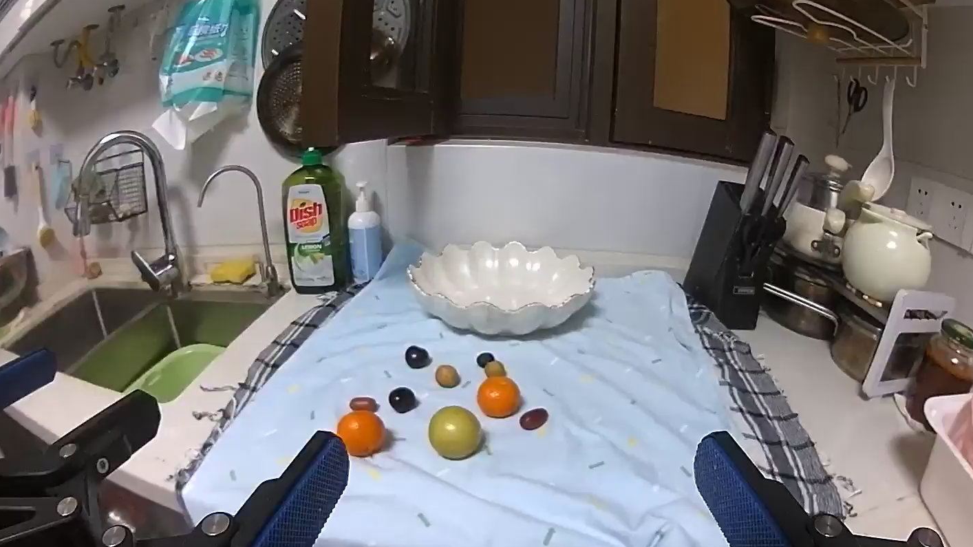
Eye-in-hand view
[request] Which has the larger distance to the camera, the white scalloped bowl near (486, 288) or the pale blue cloth near (585, 515)?
[reply] The white scalloped bowl.
[request] 0.095 m of clearance, enough for the green fruit near (452, 428)?
[reply] Yes.
[request] What depth would a depth sensor at the camera report for the green fruit near (452, 428)? A rough figure will do.
[reply] 0.36 m.
